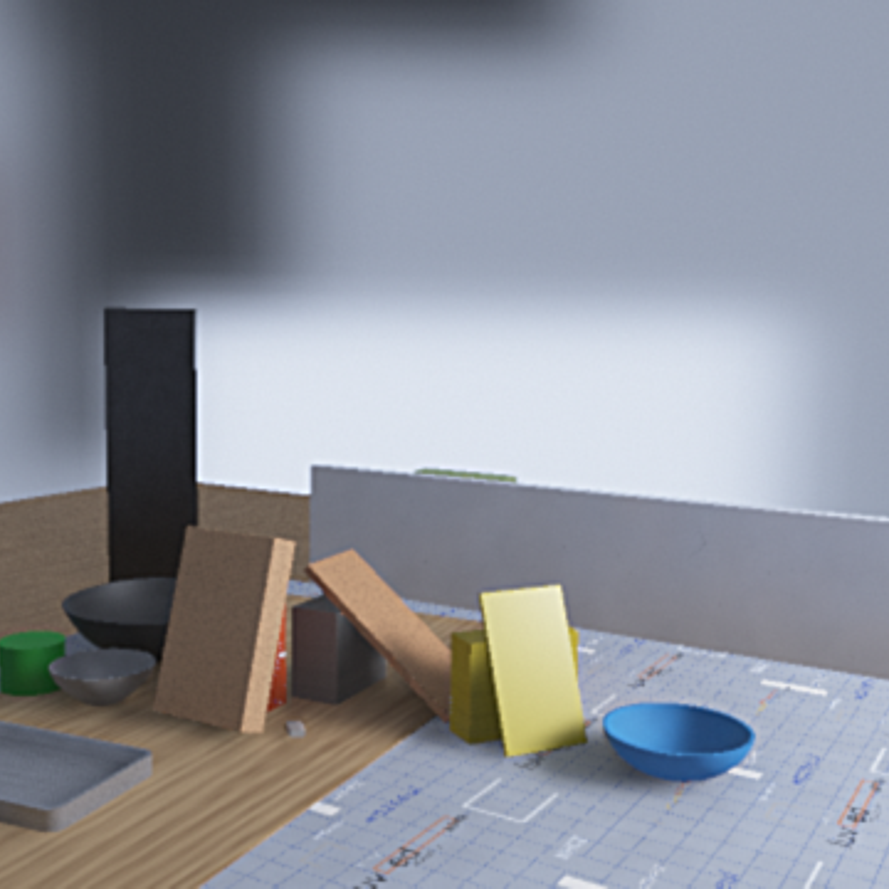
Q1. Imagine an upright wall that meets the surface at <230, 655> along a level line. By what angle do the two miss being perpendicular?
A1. Approximately 73 deg

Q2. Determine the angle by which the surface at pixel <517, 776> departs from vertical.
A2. Approximately 90 deg

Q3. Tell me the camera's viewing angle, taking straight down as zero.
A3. Approximately 84 deg

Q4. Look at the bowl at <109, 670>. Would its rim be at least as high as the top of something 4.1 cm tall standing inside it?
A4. No

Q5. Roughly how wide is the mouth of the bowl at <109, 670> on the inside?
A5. Approximately 8.3 cm

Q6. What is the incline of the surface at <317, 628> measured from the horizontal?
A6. Approximately 90 deg

